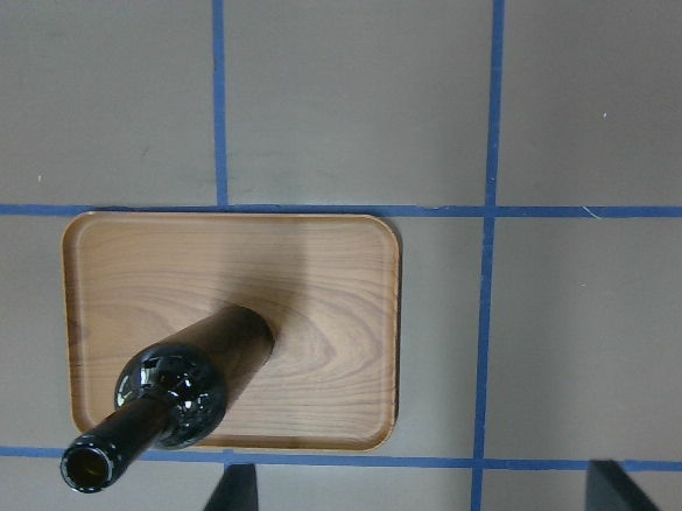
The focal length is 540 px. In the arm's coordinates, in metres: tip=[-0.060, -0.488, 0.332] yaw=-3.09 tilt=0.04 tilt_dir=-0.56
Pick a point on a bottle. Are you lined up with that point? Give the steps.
Bottle: at (188, 391)
Going straight down, the gripper lands at: (404, 309)
Gap right in the image ≈ -0.137 m
Gap up in the image ≈ -0.025 m
Image right, in the arm's axes = (cos(yaw), sin(yaw)) = (cos(-3.09), sin(-3.09)) = (-0.999, -0.052)
Image up, in the arm's axes = (-sin(yaw), cos(yaw)) = (0.052, -0.999)
Move = gap right × image right + gap up × image up = -0.137 × (-0.999, -0.052) + (-0.025) × (0.052, -0.999) = (0.136, 0.032) m
New position = tip + move = (-0.060, -0.488) + (0.136, 0.032) = (0.076, -0.456) m
Distance to move = √(0.136² + 0.032²) = 0.140 m
Lined up (within 0.02 m)? 0.140 ≥ 0.02, so no
